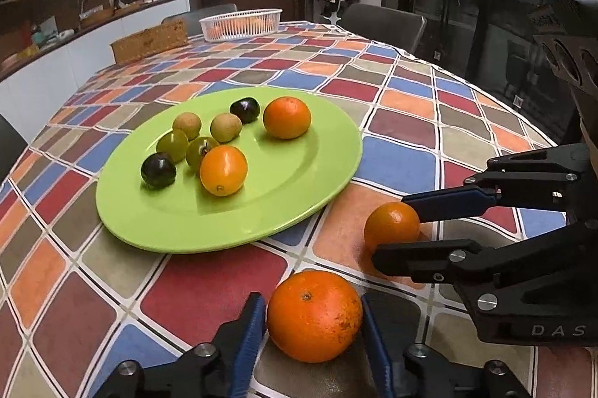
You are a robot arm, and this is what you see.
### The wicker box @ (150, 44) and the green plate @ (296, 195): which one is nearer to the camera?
The green plate

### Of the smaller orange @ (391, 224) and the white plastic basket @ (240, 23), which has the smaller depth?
The smaller orange

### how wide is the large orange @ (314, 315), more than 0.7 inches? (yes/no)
Yes

